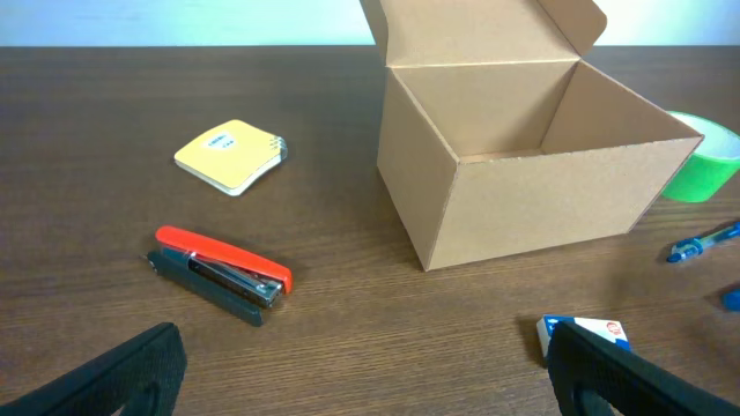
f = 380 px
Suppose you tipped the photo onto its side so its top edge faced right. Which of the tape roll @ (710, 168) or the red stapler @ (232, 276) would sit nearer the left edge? the red stapler
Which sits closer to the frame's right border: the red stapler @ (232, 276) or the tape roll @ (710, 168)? the tape roll
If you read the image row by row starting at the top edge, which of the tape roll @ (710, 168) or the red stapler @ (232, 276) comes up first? the tape roll
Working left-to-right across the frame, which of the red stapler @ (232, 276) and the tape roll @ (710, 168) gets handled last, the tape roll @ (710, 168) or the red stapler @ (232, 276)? the tape roll
